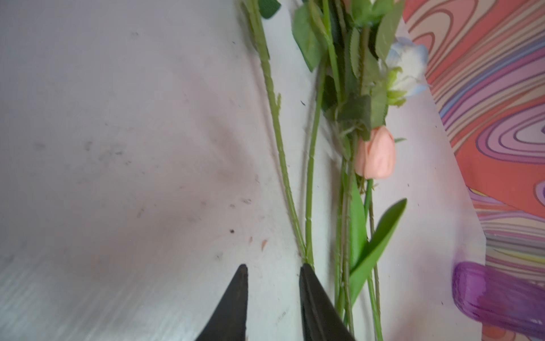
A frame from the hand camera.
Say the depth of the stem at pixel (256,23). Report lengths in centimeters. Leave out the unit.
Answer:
13.0
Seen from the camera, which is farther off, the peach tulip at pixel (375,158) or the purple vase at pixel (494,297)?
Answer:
purple vase
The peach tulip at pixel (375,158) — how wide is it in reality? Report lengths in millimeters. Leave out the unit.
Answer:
30
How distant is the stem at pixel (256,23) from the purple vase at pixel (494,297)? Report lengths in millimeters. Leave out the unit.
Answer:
584
